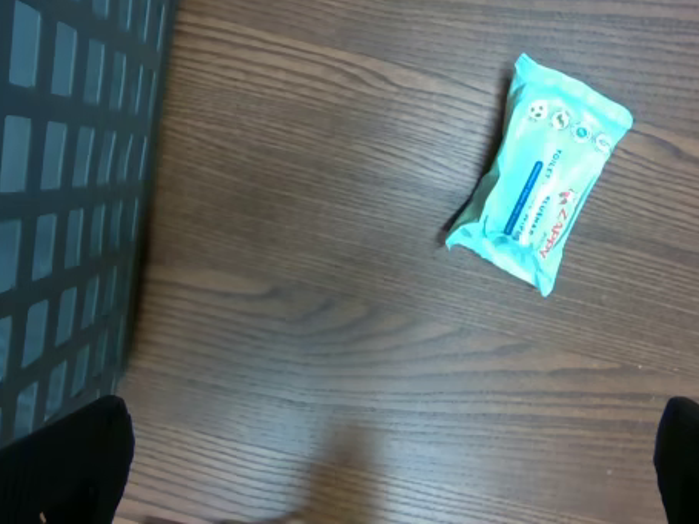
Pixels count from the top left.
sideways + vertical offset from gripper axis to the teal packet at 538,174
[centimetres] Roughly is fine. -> Right: 9 centimetres / down: 2 centimetres.
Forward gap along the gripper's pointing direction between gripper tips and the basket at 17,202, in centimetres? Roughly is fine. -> About 10 centimetres.
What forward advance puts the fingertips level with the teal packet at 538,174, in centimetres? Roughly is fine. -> About 22 centimetres.
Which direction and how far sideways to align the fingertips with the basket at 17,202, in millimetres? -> Left: 132 millimetres.
